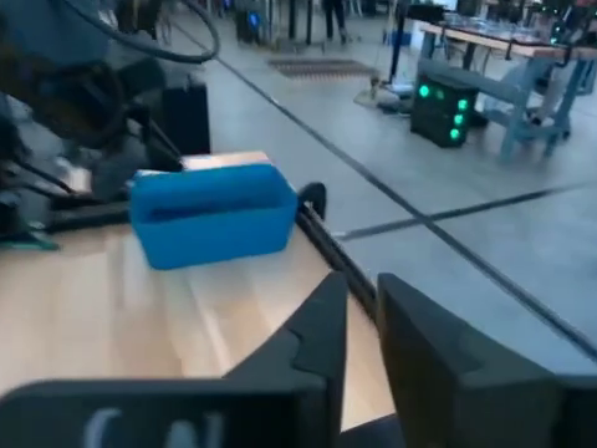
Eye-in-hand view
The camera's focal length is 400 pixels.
[INFO] the point at (337, 71) vs the point at (419, 127) nearer: point at (419, 127)
[INFO] the point at (511, 294) camera range (m): 1.75
[INFO] depth reading for the point at (96, 56) (m): 0.30
[INFO] deeper object, the point at (527, 205) vs the point at (448, 86): point at (448, 86)
[INFO] the point at (458, 65) depth (from camera) (m): 3.35
